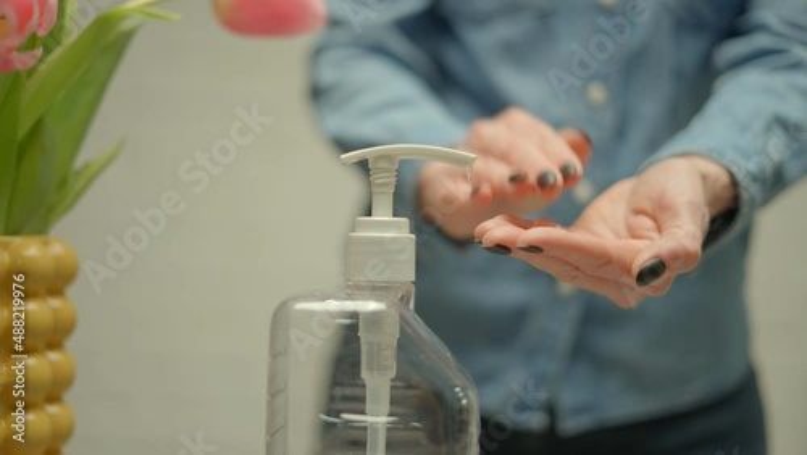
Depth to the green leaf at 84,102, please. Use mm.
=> Around 788 millimetres.
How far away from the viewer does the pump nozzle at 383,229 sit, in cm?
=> The pump nozzle at 383,229 sits about 69.8 centimetres away.
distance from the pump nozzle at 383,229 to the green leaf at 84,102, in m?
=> roughly 0.191 metres
